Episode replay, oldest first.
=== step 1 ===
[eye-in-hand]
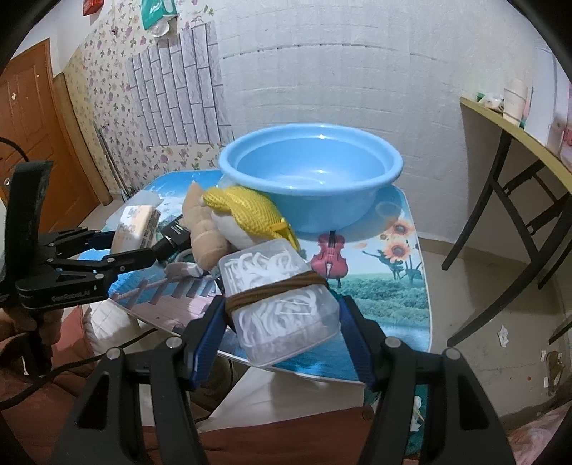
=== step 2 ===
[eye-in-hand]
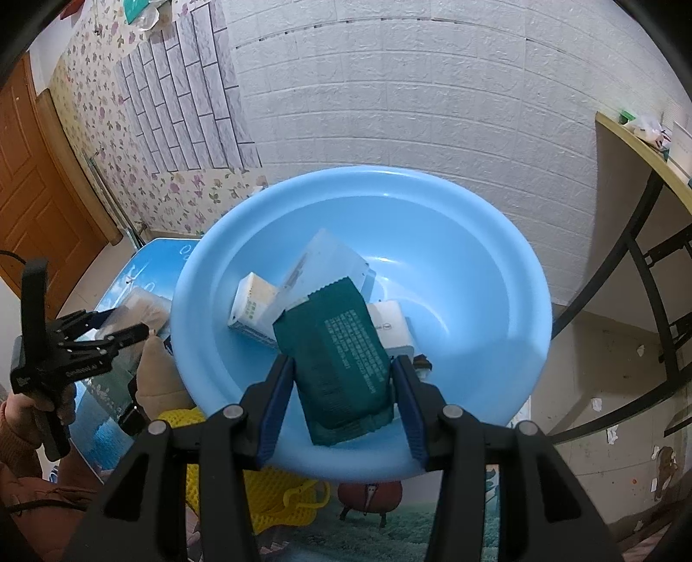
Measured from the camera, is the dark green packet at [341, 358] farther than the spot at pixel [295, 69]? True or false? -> False.
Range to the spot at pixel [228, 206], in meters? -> 0.932 m.
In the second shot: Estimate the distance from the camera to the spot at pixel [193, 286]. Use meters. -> 0.165 m.
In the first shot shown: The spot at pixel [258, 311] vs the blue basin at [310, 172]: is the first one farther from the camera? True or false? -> False.
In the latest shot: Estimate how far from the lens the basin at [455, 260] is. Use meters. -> 0.221 m.
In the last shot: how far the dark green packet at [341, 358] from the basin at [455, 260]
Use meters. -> 0.154 m.
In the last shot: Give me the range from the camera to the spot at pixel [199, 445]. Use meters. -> 0.062 m.
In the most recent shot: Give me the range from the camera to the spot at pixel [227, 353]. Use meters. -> 0.164 m.
